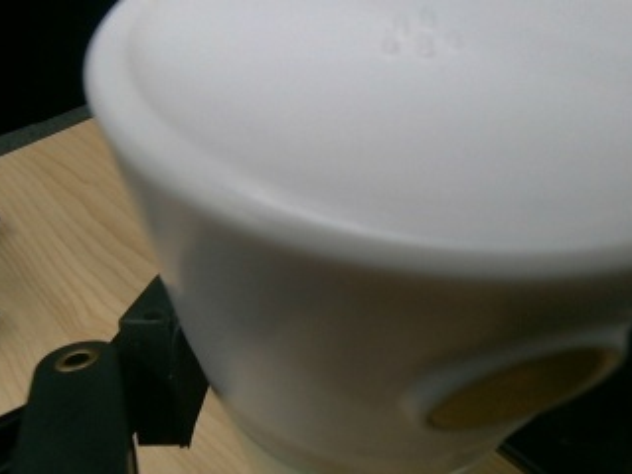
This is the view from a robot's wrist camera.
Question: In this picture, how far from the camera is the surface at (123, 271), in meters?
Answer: 0.263 m

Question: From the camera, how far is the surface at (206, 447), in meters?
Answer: 0.198 m

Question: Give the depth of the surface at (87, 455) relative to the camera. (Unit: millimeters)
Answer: 50 mm

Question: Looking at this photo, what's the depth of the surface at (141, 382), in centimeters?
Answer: 7.1 cm

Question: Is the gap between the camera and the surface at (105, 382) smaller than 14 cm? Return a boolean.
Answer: true

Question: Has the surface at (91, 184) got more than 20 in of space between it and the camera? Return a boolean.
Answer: false

